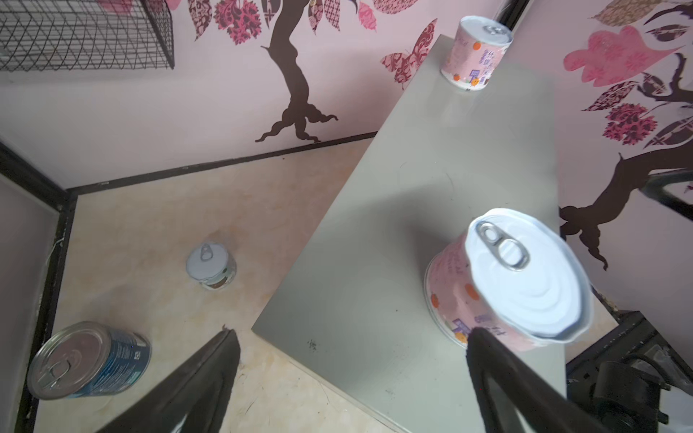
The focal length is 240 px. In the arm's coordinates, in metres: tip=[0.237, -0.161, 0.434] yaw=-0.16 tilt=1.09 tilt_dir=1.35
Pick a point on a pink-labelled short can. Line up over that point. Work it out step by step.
Pink-labelled short can: pixel (482, 38)
Spot straight below the gripper: (334, 364)
Offset right in the image ≈ 0.180 m
Offset up in the image ≈ 0.335 m
Image right, in the arm's axes = (cos(yaw), sin(yaw)) = (cos(-0.16), sin(-0.16)) = (0.987, -0.159)
Image up, in the arm's axes = (-sin(yaw), cos(yaw)) = (0.159, 0.987)
Move = offset right * image right + offset up * image up = 0.180 * (0.987, -0.159) + 0.335 * (0.159, 0.987) = (0.231, 0.302) m
New position = tip + move = (0.237, -0.161) + (0.231, 0.302) = (0.468, 0.141) m
Distance to move = sqrt(0.231^2 + 0.302^2) = 0.380 m
Lined up before moving (within 0.02 m)? 0.380 >= 0.02, so no
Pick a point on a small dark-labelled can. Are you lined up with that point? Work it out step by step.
Small dark-labelled can: pixel (92, 359)
Spot straight below the gripper: (334, 364)
Offset right in the image ≈ -0.313 m
Offset up in the image ≈ 0.023 m
Image right, in the arm's axes = (cos(yaw), sin(yaw)) = (cos(-0.16), sin(-0.16)) = (0.987, -0.159)
Image up, in the arm's axes = (-sin(yaw), cos(yaw)) = (0.159, 0.987)
Move = offset right * image right + offset up * image up = -0.313 * (0.987, -0.159) + 0.023 * (0.159, 0.987) = (-0.305, 0.072) m
New position = tip + move = (0.237, -0.161) + (-0.305, 0.072) = (-0.068, -0.089) m
Distance to move = sqrt((-0.305)^2 + 0.072^2) = 0.313 m
Lined up (within 0.02 m)? 0.313 >= 0.02, so no
